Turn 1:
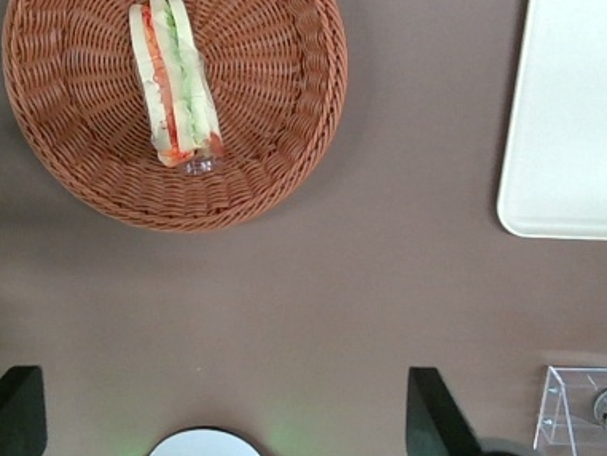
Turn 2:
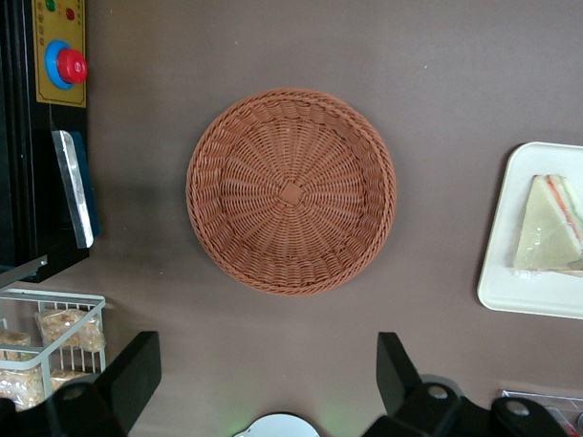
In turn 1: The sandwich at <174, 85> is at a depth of 47.8 centimetres.
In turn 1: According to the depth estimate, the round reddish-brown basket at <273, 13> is 53.3 centimetres from the camera.
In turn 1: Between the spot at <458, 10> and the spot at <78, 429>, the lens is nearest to the spot at <458, 10>.
